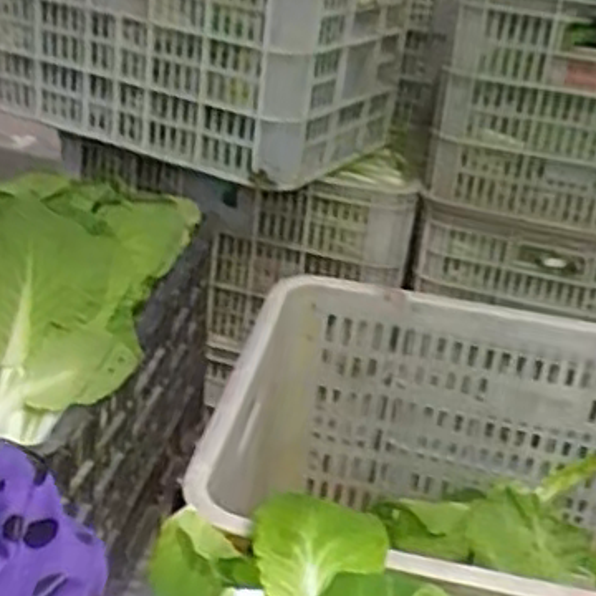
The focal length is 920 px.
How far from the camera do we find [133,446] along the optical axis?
84.0 cm

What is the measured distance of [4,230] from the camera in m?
0.74

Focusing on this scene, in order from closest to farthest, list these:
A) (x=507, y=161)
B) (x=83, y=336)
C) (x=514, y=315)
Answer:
(x=83, y=336) < (x=514, y=315) < (x=507, y=161)

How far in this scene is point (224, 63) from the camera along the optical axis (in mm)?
1174

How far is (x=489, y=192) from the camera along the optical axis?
4.304 ft

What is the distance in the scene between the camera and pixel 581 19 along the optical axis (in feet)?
3.70

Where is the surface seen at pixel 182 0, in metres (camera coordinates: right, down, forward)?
(-0.144, -0.372, 1.156)

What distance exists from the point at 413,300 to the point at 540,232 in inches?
15.73

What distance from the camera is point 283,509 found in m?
0.65

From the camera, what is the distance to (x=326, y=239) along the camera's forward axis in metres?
1.37

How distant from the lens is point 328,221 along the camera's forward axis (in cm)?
135.2

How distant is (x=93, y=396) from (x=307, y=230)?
2.398ft

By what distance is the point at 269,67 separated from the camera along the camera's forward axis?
3.751 ft

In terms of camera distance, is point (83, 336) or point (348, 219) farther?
point (348, 219)

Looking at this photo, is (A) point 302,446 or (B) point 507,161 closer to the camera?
(A) point 302,446

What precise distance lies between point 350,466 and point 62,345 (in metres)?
0.49

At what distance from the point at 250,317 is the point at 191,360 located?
46.0cm

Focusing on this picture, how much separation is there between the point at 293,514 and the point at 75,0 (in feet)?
2.86

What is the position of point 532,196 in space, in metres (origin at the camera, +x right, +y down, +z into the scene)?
(0.328, -0.143, 1.295)

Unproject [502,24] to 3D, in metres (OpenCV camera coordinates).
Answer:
(0.253, -0.339, 1.143)

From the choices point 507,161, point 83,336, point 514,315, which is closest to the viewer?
point 83,336

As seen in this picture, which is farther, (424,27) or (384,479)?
(424,27)

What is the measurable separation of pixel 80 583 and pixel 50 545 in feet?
0.06
